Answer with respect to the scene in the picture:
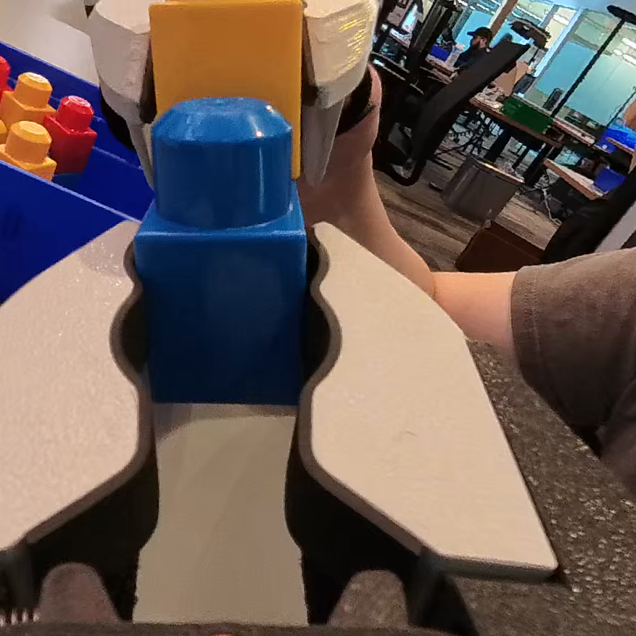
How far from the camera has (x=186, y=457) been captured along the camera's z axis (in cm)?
34.8

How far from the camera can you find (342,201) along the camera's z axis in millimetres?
347

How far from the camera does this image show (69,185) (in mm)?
459

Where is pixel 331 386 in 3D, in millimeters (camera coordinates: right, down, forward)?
(1, 9, 87)

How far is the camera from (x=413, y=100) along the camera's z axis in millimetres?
2725

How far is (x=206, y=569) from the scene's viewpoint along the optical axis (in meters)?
0.30

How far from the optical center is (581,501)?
0.252 feet

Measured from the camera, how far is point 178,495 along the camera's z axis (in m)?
0.33

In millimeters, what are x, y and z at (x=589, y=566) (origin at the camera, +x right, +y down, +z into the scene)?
(28, 26, 70)

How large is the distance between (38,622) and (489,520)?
0.05m

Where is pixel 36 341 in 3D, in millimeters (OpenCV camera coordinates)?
(-44, 4, 86)

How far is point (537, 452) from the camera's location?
82 mm

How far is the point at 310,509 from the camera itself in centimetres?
7.5
